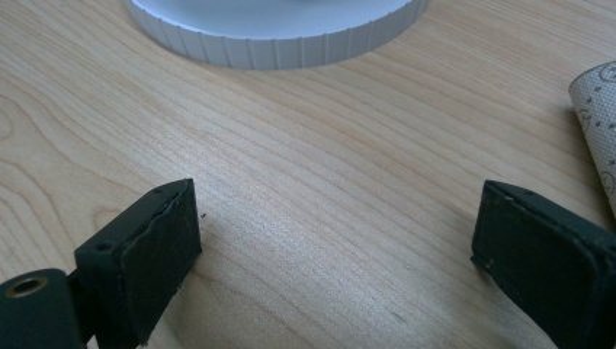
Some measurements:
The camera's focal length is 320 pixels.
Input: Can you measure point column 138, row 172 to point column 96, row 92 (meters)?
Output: 0.046 meters.
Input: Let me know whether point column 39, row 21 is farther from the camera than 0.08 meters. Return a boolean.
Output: True
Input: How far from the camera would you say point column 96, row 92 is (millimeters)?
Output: 129 millimeters.
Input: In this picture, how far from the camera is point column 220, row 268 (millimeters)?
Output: 96 millimeters.
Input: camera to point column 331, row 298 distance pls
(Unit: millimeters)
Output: 92 millimeters.
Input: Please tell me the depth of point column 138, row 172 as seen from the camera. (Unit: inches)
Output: 4.4 inches.
